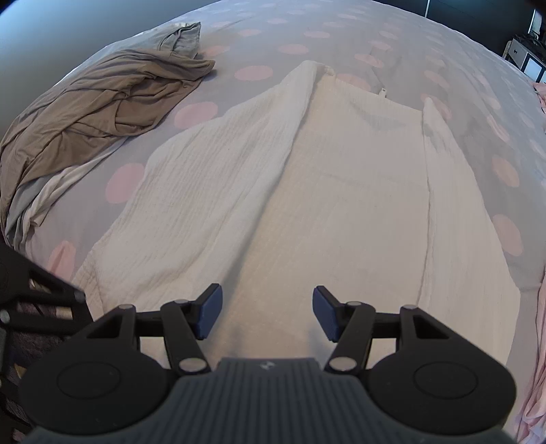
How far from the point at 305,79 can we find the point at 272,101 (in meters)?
0.096

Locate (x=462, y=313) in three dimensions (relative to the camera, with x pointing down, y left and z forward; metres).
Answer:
(0.091, -0.212, 0.209)

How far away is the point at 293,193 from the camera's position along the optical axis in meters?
0.289

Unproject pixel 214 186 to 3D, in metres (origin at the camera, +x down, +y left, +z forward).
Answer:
(-0.051, 0.065, 0.300)

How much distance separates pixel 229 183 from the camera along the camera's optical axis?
300 mm

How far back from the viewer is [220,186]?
0.299m

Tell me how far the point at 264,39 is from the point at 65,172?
21.48 inches

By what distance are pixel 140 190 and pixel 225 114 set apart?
17.2cm

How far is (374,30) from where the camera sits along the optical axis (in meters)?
0.584

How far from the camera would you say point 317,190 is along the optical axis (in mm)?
290

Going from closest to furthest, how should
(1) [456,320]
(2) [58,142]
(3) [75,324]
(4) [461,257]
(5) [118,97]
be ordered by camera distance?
(3) [75,324] → (1) [456,320] → (4) [461,257] → (2) [58,142] → (5) [118,97]

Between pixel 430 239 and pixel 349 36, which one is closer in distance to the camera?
pixel 430 239

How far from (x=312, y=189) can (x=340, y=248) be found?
7.8 cm

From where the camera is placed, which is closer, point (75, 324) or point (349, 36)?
point (75, 324)

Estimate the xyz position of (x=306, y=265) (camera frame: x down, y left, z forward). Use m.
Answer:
(0.035, -0.037, 0.248)

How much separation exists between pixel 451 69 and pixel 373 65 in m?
0.307

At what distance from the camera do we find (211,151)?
327 mm

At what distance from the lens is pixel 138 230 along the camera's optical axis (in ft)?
0.909

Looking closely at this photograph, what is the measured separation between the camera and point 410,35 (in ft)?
1.960

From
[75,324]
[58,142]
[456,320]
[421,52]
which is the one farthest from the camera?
[421,52]

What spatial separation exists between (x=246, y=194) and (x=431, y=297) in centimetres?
23.6

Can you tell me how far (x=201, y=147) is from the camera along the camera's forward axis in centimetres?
33.2
